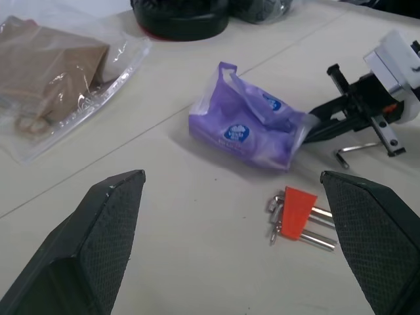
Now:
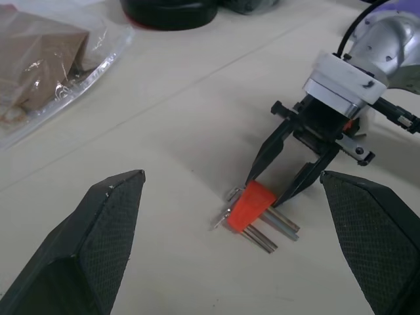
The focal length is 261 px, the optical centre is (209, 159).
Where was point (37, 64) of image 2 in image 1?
[61, 77]
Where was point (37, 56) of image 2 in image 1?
[61, 70]
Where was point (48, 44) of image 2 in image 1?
[70, 58]
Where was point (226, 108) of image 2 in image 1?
hidden
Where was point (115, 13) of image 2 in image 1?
[129, 25]
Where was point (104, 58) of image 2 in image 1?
[123, 70]
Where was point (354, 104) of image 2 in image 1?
moved
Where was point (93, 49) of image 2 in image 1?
[113, 61]
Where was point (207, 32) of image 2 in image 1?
[220, 42]
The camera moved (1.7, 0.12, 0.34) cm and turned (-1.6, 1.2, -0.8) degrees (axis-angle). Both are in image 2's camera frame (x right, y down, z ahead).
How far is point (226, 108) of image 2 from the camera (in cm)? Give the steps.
Match in image 1: hidden, so can't triangulate
Estimated depth ~ 31.6 cm
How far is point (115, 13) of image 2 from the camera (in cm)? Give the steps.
Match in image 1: (129, 25)
Lens distortion: small
Corrected for the turn = (129, 25) rotated by (1.6, -1.2, 0.8) degrees = (124, 14)
Disparity in x = 124 - 115 = 9 px, too small to triangulate
Estimated depth ~ 50.0 cm
